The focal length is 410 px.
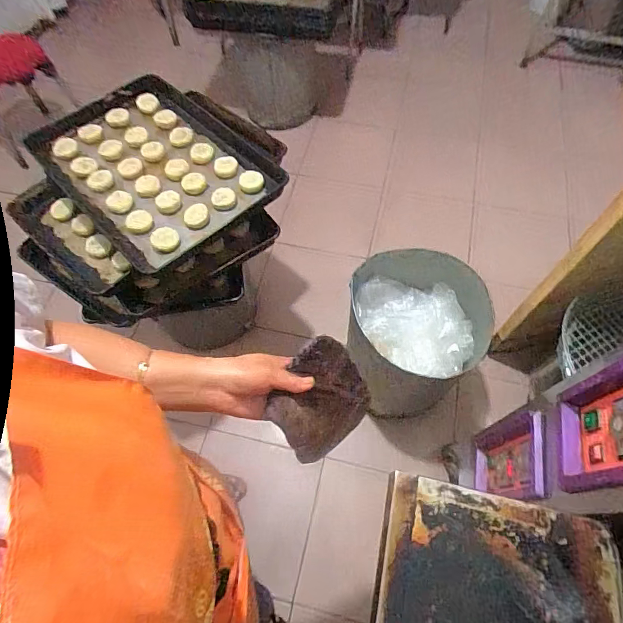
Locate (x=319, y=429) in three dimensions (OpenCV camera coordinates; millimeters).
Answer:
(10, 142, 500)

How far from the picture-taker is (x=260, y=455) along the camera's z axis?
1.389 meters

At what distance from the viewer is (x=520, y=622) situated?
480 mm

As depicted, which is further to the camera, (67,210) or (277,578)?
(277,578)

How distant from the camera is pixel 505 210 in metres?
2.056

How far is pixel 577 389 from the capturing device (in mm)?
601

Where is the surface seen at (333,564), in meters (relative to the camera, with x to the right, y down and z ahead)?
(0.065, 0.745, 1.220)

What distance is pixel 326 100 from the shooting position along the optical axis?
2057 millimetres

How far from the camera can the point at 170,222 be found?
95.7cm

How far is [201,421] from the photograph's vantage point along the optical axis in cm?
140.6

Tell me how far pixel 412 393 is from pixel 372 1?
2.067 m

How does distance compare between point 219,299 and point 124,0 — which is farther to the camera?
point 124,0

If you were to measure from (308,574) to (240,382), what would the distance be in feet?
3.368

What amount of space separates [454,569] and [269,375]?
0.333m

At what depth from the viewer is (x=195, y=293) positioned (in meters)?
1.013

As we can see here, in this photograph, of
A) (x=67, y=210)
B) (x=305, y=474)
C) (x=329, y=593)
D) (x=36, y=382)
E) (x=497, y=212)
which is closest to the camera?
(x=36, y=382)

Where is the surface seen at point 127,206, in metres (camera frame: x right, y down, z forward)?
(-0.437, -0.249, 0.984)

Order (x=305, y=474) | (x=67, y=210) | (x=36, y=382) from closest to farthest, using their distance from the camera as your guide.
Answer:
(x=36, y=382) < (x=67, y=210) < (x=305, y=474)

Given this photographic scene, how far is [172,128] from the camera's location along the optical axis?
1141 mm

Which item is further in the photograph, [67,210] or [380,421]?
[380,421]

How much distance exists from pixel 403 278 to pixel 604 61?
1.857m

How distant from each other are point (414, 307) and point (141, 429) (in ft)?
3.493

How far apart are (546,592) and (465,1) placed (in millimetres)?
2621
